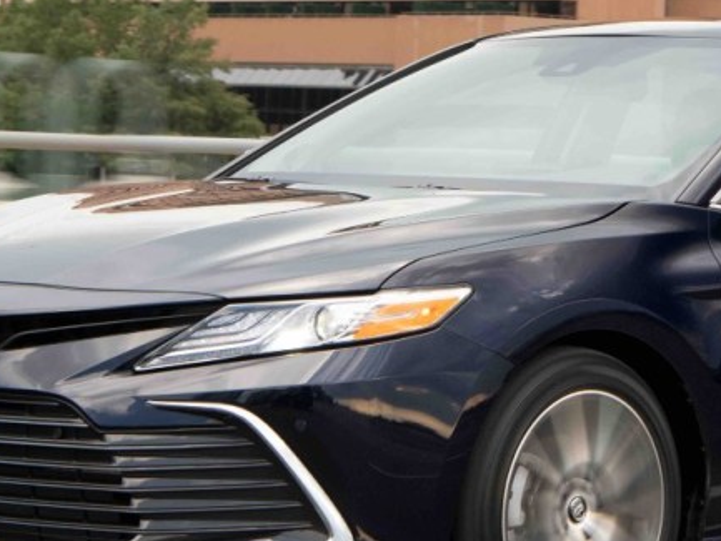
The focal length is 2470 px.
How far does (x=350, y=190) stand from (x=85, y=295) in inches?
40.2

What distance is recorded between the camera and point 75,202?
5.93 meters

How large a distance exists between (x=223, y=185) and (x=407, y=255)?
1201mm

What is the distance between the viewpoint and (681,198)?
18.4 ft

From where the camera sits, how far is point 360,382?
488 cm

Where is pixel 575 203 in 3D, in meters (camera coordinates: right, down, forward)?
(0.48, -0.15, 5.52)

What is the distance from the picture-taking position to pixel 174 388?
4.84 m

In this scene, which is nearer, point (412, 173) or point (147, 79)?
point (412, 173)

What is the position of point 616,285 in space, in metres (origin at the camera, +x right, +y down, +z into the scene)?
(0.55, 0.03, 5.32)

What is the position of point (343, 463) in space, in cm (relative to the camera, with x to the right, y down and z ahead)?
(-3, 38, 490)

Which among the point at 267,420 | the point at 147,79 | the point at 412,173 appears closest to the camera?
the point at 267,420

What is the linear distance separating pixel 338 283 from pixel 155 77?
9844 mm

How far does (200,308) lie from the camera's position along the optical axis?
490cm

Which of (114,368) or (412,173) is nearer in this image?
(114,368)

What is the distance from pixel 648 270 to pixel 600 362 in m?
0.24

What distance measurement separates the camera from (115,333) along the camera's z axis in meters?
4.93

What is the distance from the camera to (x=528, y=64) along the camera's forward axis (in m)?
6.53

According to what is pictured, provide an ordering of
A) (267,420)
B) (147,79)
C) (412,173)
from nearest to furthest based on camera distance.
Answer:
(267,420)
(412,173)
(147,79)

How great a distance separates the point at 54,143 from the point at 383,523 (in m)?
6.72

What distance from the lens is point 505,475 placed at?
16.8ft

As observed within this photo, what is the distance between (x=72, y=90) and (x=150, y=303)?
8368 mm

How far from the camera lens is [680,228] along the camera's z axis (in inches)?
217

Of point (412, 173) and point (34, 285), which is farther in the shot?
point (412, 173)
